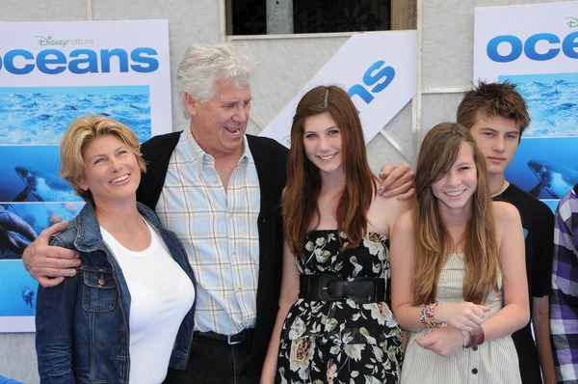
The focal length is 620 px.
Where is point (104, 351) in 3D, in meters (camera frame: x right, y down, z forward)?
(-0.56, 0.49, 1.88)

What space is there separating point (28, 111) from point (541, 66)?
10.5 ft

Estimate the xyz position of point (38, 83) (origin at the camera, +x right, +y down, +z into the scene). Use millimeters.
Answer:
(-1600, -691, 3922)

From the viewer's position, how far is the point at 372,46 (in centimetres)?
385

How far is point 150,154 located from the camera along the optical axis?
2287 millimetres

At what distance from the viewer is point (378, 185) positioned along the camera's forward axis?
218 cm

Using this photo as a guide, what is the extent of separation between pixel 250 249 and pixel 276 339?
0.34 metres

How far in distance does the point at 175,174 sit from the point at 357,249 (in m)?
0.71

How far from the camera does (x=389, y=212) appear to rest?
214 centimetres

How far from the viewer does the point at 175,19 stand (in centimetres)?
394

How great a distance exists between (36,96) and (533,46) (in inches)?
121

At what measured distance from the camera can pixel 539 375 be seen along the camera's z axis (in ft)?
7.25

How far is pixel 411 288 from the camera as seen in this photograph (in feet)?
6.66

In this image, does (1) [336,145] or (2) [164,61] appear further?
(2) [164,61]

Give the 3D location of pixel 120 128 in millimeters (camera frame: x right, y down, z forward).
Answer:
(-543, -204, 1987)

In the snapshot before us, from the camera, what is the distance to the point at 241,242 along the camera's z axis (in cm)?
220

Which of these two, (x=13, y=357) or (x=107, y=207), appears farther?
(x=13, y=357)

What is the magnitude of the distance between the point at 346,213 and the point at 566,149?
2.20 m

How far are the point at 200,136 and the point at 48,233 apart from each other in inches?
25.3

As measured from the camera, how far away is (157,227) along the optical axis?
6.95 ft

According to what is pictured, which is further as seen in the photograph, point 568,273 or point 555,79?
point 555,79
